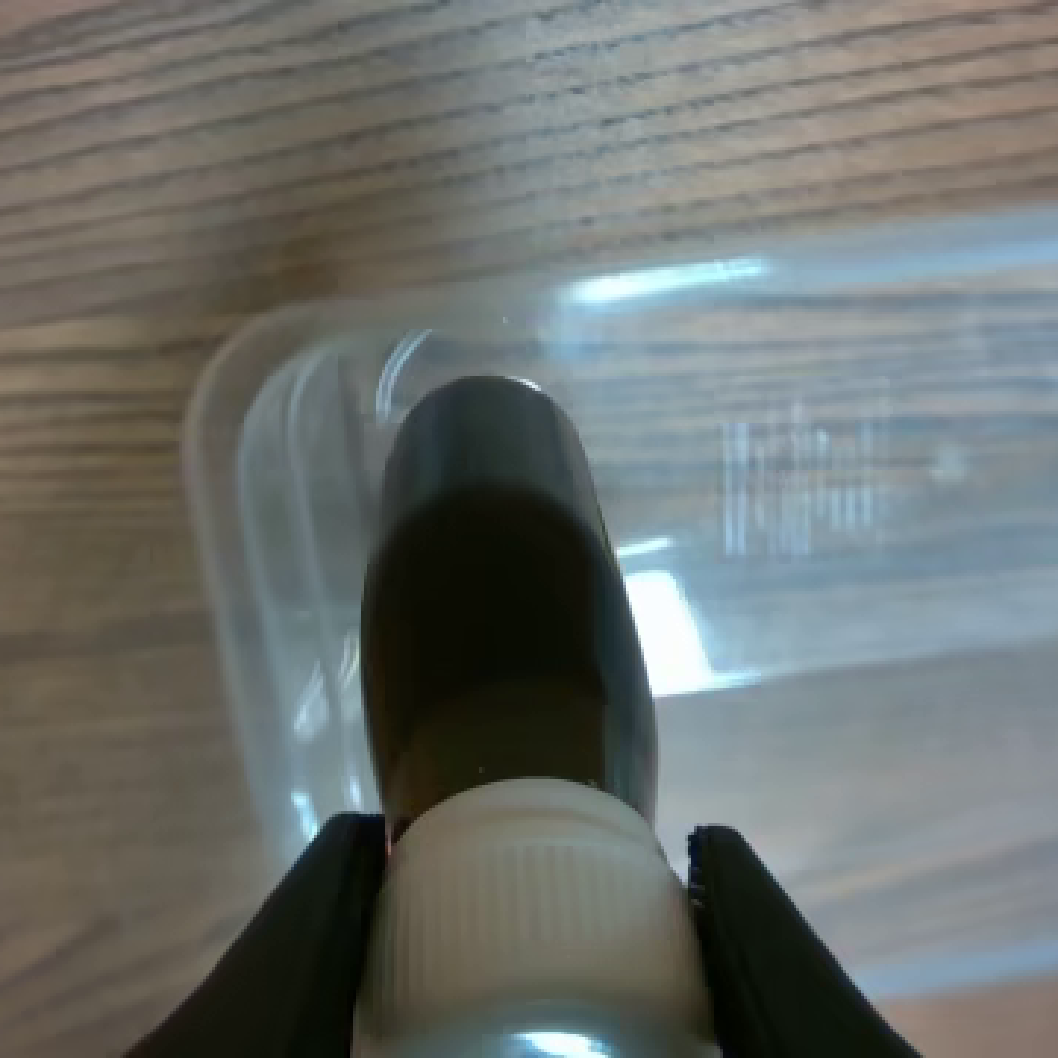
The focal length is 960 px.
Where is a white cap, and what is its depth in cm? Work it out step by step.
Location: (530, 906)
Edges: (378, 913), (686, 908)
Span in the image = √((686 - 378)² + (913 - 908)²) = 308 px
True span ≈ 2.5 cm
Distance = focal length · true span / span in the image = 960 · 2.5 / 308 = 7.8 cm
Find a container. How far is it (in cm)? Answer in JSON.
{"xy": [1033, 456], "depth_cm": 24.8}
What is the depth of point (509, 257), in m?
0.217
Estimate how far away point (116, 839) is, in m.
0.259
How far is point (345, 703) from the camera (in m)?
0.252
